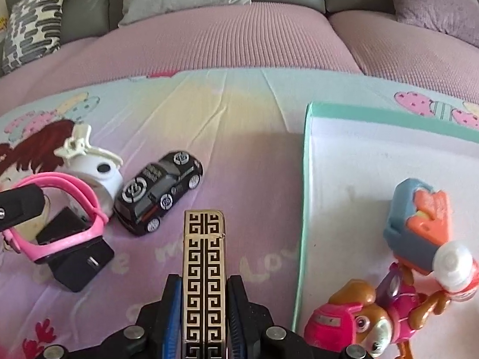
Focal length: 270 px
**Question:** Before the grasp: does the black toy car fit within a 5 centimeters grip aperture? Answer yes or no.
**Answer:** Yes.

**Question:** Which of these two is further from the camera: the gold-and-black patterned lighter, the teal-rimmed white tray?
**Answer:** Farther: the teal-rimmed white tray

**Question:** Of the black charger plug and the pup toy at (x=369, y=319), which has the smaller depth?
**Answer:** The closer one is the pup toy.

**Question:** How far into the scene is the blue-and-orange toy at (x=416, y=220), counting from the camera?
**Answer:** The blue-and-orange toy at (x=416, y=220) sits about 9.7 centimeters away.

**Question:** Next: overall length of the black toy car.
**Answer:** Around 7.2 centimeters, longest side.

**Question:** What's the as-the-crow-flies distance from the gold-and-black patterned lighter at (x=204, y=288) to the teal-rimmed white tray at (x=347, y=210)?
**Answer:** It comes to 11.0 centimeters.

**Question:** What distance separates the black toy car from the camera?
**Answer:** Estimated at 17.6 centimeters.

